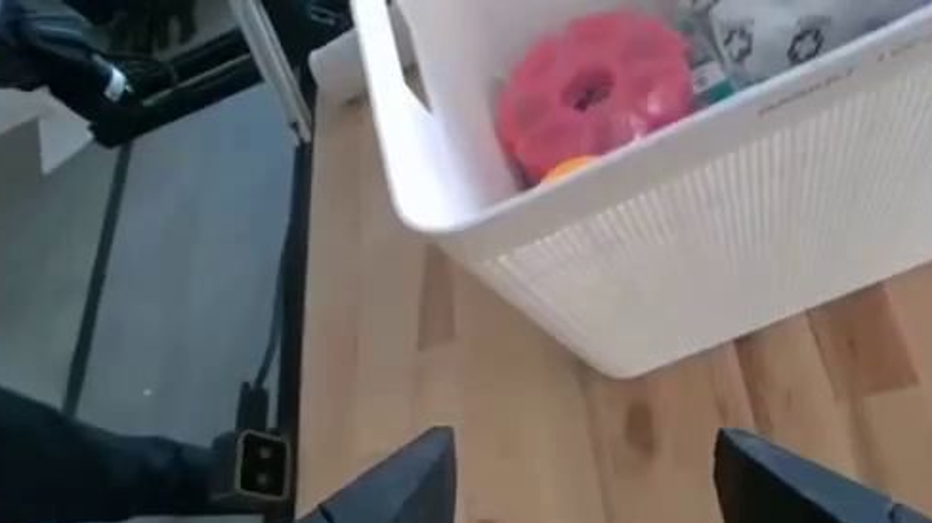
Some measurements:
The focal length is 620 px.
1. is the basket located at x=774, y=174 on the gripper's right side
yes
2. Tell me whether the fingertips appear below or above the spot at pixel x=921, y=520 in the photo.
above
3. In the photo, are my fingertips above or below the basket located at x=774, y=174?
below
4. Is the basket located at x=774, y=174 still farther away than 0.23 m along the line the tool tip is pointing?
no
